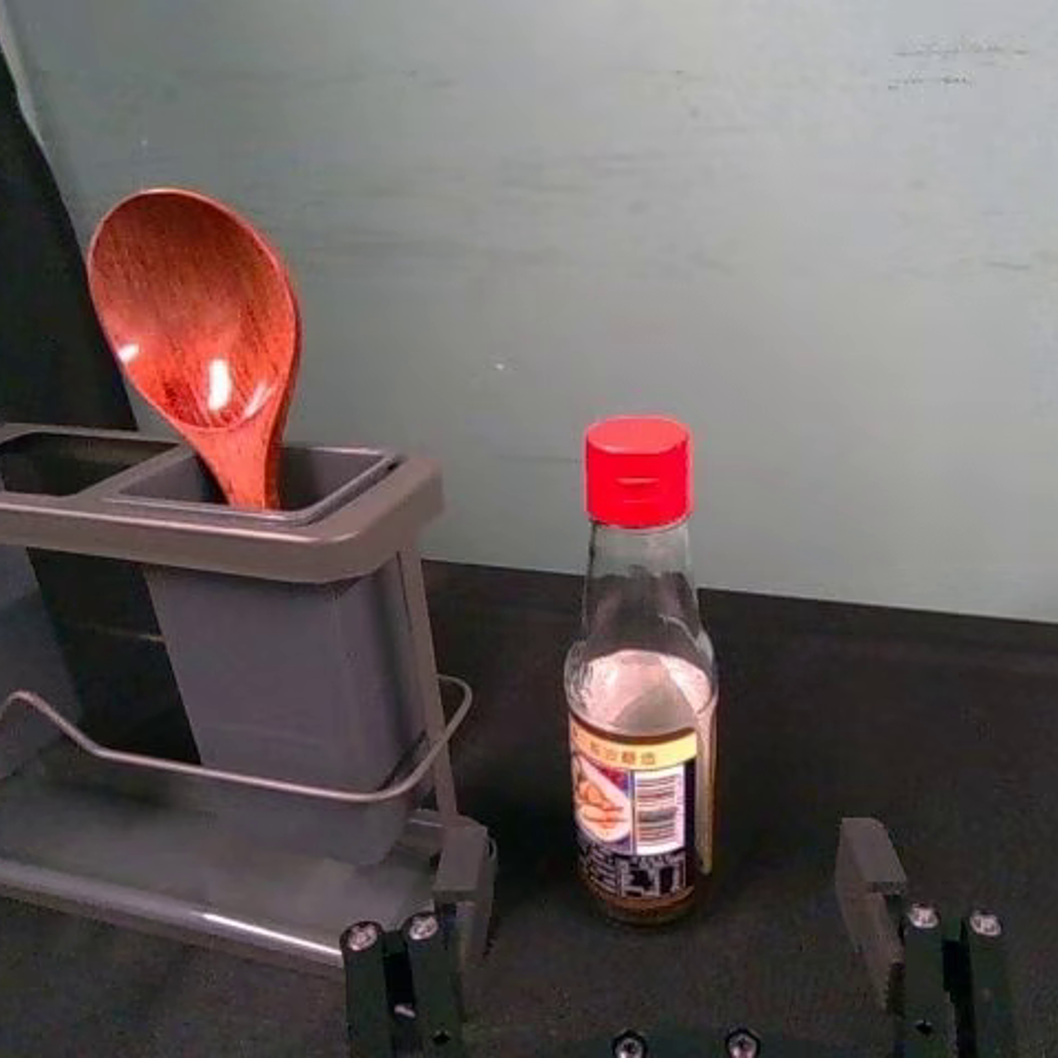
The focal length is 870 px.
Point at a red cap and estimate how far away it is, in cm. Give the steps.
Pixel: (638, 452)
Opposite edges: (587, 472), (688, 472)
Span in pixels = 688 - 587 = 101 px
Physical span ≈ 2.9 cm
Depth = focal length · physical span / span in pixels = 870 · 2.9 / 101 = 25.0 cm
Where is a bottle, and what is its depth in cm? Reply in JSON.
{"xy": [642, 682], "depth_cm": 25.1}
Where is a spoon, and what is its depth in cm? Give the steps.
Pixel: (192, 287)
Opposite edges: (141, 193), (276, 463)
Span in pixels = √((276 - 141)² + (463 - 193)²) = 302 px
Physical span ≈ 8.1 cm
Depth = focal length · physical span / span in pixels = 870 · 8.1 / 302 = 23.3 cm
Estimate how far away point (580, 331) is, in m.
0.771
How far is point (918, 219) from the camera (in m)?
0.665
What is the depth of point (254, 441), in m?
0.256
